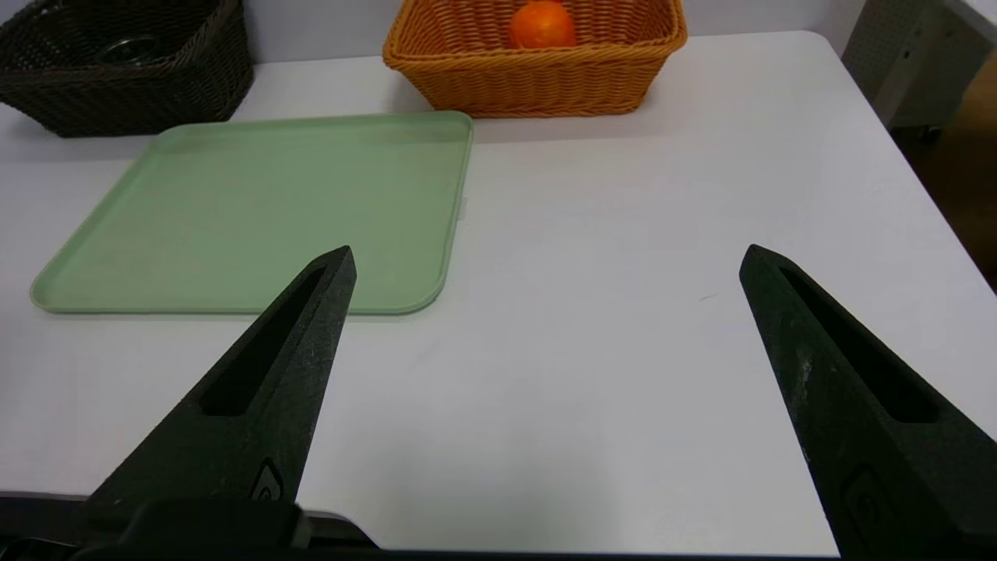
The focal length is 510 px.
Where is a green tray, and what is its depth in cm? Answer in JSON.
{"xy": [244, 195], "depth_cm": 50.8}
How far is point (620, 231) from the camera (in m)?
0.430
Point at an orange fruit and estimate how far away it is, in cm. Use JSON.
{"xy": [541, 28], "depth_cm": 51.2}
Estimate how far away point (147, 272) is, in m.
0.455
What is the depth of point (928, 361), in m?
0.330
